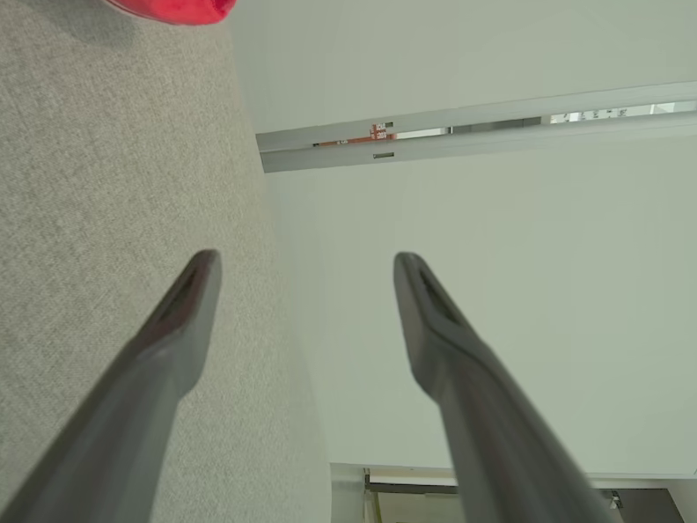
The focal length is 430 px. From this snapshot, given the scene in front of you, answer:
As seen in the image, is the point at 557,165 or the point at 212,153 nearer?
the point at 212,153

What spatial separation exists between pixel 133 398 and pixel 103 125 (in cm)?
15.7

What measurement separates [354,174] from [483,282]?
1.116 ft

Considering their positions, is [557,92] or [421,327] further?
[557,92]

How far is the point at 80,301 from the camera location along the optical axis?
162mm

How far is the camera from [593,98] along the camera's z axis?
27.26 inches

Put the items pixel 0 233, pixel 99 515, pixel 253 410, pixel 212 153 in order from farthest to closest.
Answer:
pixel 253 410, pixel 212 153, pixel 0 233, pixel 99 515

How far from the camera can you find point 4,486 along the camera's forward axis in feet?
0.43

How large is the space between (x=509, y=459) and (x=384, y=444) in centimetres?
124.9

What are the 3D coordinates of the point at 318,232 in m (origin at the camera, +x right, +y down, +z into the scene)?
(-0.059, -0.057, 0.843)

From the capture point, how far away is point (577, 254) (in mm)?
848

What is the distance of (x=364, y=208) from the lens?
2.658 feet

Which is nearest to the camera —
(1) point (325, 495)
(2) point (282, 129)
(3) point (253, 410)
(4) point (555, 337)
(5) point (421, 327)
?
(5) point (421, 327)

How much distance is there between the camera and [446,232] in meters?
0.83

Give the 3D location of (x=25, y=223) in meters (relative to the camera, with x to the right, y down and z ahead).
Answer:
(-0.114, -0.013, 0.137)

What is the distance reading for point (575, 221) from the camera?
811 mm

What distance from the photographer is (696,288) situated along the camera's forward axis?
2.876 ft

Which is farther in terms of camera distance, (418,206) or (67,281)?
(418,206)

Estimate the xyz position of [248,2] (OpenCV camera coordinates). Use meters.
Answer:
(-0.149, -0.395, 0.619)

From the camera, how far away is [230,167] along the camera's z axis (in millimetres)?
318

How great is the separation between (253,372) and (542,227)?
0.66 m

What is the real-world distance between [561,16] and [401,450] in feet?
3.51

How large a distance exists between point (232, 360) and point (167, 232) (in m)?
0.12
